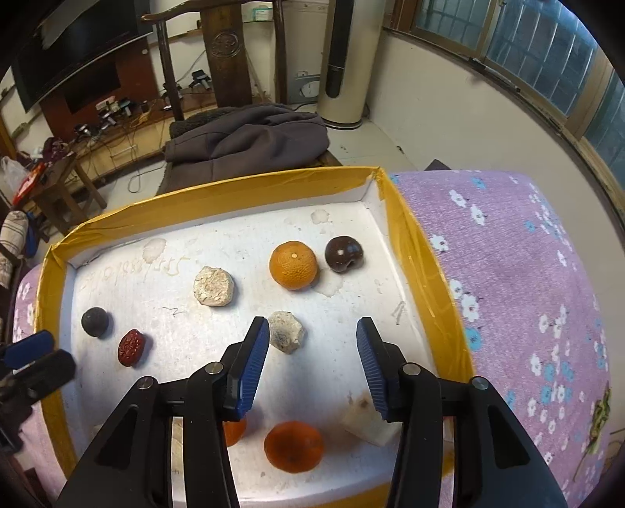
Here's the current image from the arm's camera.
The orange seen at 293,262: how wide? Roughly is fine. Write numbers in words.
three centimetres
